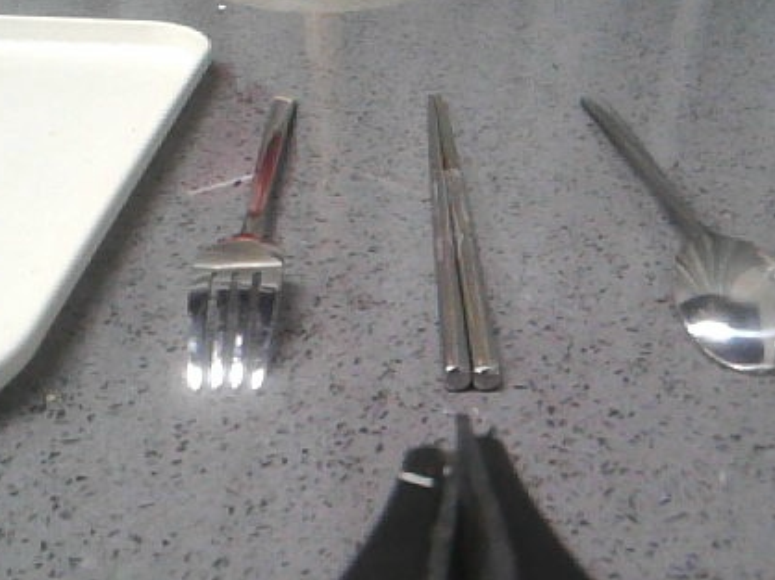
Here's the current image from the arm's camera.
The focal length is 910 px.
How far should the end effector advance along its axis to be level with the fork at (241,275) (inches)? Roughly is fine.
5 inches
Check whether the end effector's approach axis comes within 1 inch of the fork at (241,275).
no
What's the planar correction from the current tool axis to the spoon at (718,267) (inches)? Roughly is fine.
right 3 inches, down 1 inch
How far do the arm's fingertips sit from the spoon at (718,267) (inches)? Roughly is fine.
7 inches
